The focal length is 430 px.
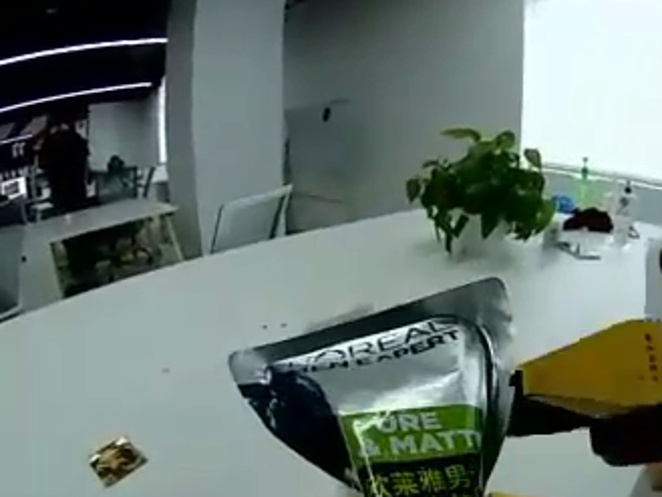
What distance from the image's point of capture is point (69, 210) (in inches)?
136.22

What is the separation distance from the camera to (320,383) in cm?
13.4

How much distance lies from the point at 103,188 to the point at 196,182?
1418mm

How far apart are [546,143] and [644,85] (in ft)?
2.421

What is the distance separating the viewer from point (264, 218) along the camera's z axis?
1570 mm

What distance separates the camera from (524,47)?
2256 millimetres

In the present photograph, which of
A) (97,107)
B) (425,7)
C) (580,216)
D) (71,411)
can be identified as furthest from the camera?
(97,107)

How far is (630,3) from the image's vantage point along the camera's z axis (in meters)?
1.691

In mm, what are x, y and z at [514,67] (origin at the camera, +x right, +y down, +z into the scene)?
(1077, -1183, 2338)

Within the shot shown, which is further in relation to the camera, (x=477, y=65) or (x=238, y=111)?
(x=238, y=111)

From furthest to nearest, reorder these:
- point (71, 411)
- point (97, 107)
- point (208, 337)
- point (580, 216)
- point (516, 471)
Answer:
1. point (97, 107)
2. point (580, 216)
3. point (208, 337)
4. point (71, 411)
5. point (516, 471)

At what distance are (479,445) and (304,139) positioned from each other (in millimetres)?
3993

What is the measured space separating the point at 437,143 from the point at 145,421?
2.746 m

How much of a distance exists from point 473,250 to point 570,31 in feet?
6.290

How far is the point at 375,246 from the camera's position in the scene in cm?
122.5

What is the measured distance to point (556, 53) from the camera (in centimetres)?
214.4

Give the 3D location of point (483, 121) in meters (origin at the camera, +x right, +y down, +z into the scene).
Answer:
(0.955, -0.853, 2.571)

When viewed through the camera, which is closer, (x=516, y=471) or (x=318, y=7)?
(x=516, y=471)

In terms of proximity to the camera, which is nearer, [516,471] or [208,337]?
[516,471]

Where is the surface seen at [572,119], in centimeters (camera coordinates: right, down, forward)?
(137.7, -81.8, 215.9)

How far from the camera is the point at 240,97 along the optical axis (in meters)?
2.964

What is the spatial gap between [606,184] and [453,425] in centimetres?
247.9

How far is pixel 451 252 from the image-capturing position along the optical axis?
1.113 m
